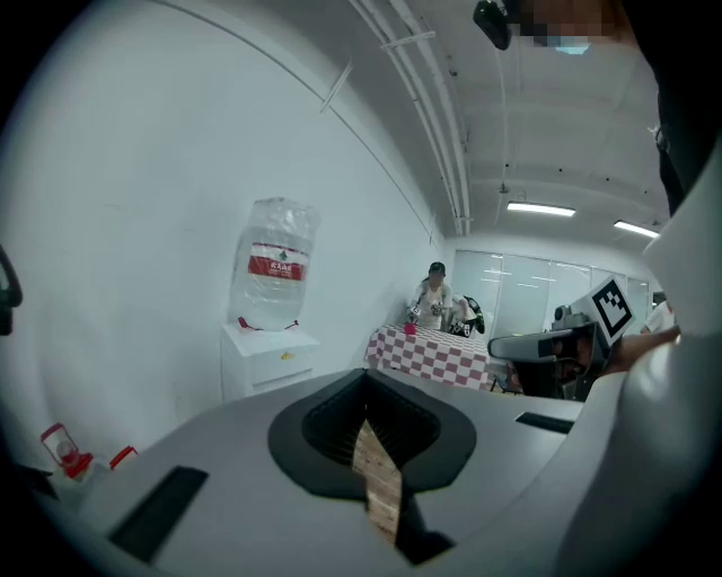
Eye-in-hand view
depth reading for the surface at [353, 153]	92.3 cm
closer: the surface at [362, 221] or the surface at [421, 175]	the surface at [362, 221]
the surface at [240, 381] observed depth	37.8 cm
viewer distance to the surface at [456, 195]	206.7 cm
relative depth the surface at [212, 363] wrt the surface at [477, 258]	-260.2 cm
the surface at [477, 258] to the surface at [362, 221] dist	308.3 cm
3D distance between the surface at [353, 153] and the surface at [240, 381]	128.2 cm
